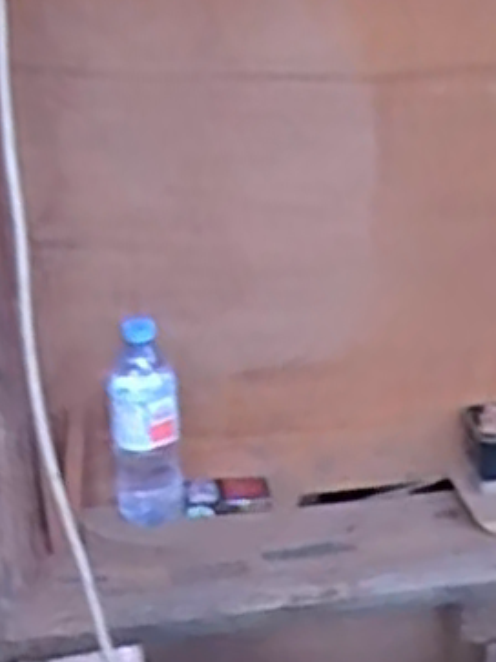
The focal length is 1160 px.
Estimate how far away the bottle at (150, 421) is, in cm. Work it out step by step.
Endpoints: (136, 315), (151, 525)
Actual size ≈ 22.8 cm
Size in pixels = √((151 - 136)² + (525 - 315)²) = 211 px
Distance = focal length × actual size / size in pixels = 1160 × 22.8 / 211 = 125.3 cm
